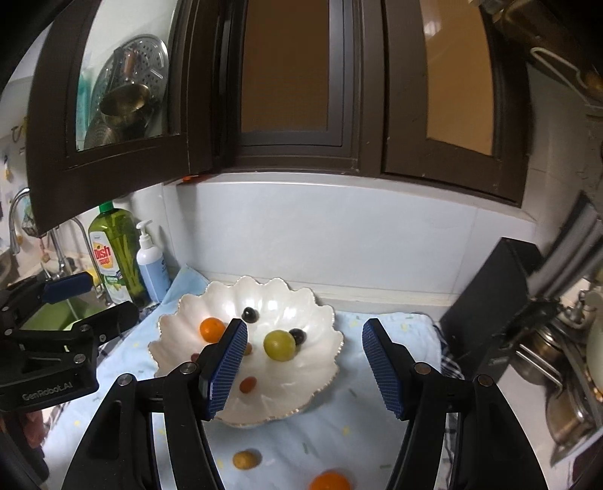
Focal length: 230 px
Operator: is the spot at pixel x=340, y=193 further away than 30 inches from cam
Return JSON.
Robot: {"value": false}
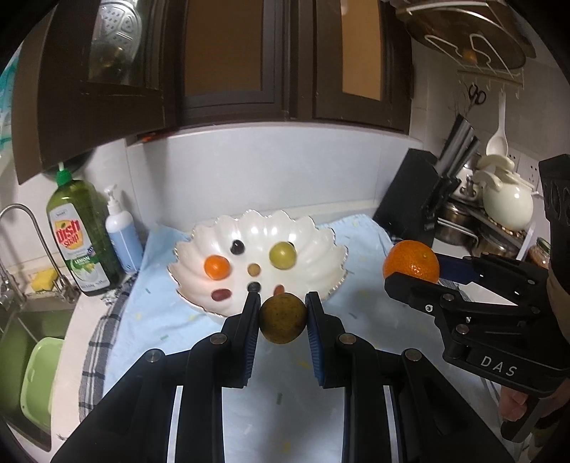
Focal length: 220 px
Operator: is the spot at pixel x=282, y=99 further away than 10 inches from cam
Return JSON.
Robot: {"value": true}
